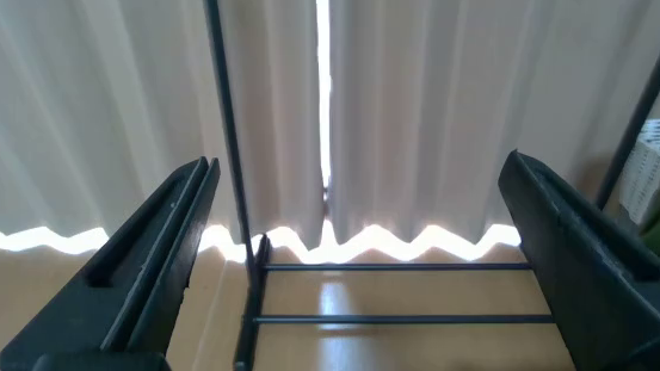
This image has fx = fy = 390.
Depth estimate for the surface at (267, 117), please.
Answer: Close to 92.9 cm.
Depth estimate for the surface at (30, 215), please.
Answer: Close to 109.3 cm.
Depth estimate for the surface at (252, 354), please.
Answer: Close to 84.3 cm.
